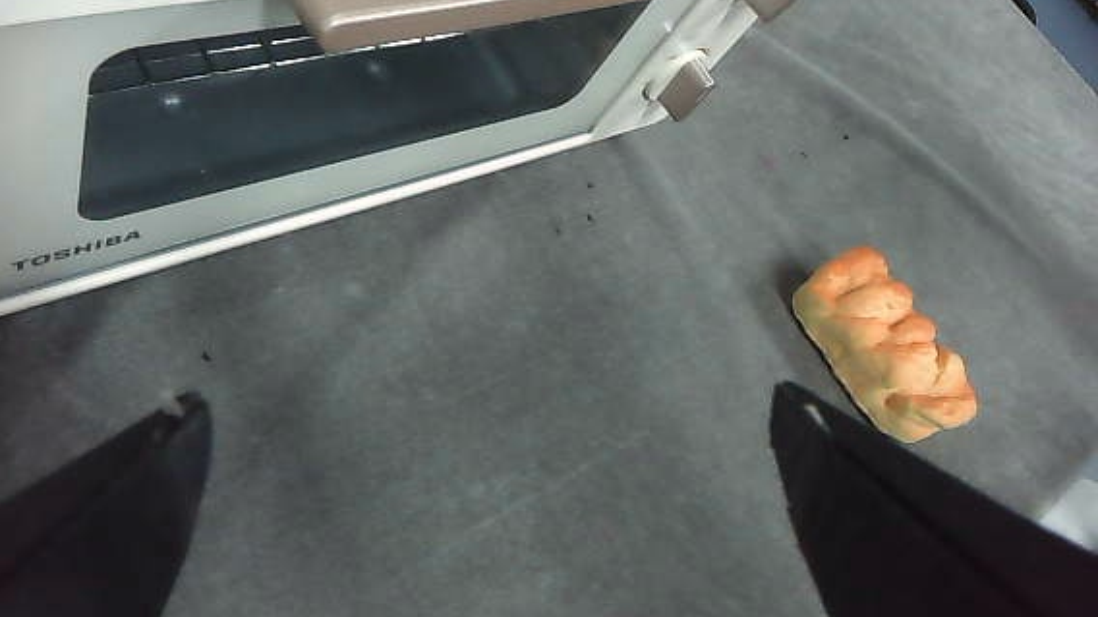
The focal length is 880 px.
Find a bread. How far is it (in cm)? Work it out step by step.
Position in the image: (907, 380)
Edges: (841, 383), (929, 317)
Apparent span = √((929 - 841)² + (383 - 317)²) = 110 px
Real span ≈ 5.7 cm
Depth = focal length × real span / apparent span = 880 × 5.7 / 110 = 45.6 cm
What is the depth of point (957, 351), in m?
0.547
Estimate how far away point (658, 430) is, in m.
0.421
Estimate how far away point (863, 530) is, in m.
0.094
